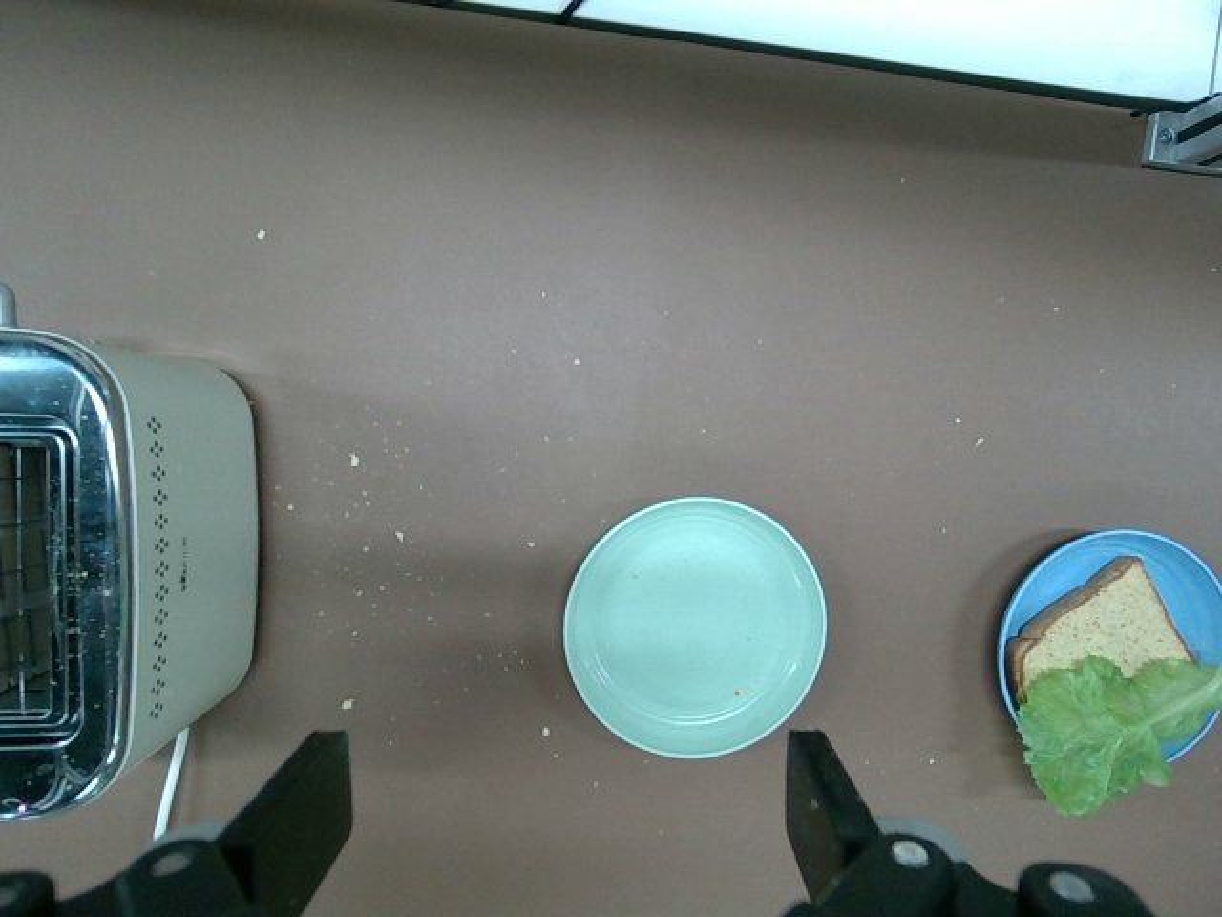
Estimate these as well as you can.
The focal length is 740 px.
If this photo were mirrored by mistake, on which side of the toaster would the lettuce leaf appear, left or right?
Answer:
left
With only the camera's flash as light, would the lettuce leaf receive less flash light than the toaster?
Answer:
yes
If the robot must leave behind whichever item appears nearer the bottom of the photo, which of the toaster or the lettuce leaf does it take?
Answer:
the toaster
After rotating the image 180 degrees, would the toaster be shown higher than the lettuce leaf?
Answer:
no
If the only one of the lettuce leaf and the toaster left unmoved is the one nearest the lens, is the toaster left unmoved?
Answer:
yes
